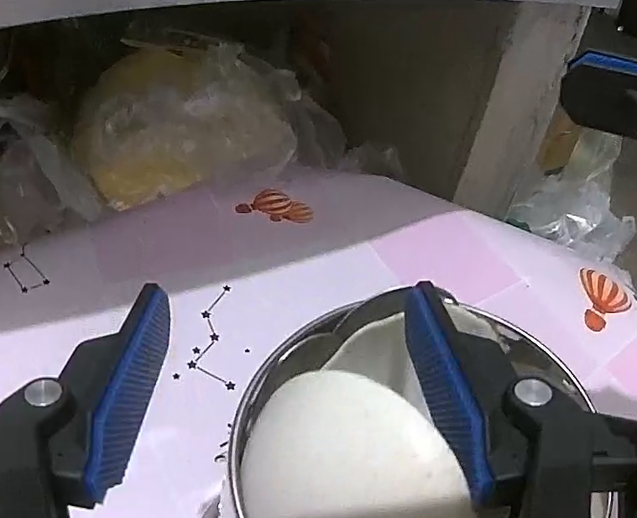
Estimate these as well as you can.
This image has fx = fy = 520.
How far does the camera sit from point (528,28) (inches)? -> Roughly 15.1 in from the viewpoint.
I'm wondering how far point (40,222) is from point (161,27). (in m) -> Somewhere around 0.214 m.
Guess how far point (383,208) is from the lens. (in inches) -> Depth: 17.0 in.
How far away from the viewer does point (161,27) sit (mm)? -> Maybe 432 mm.
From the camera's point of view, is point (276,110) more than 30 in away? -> No.
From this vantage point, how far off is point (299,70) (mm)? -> Maybe 606 mm.
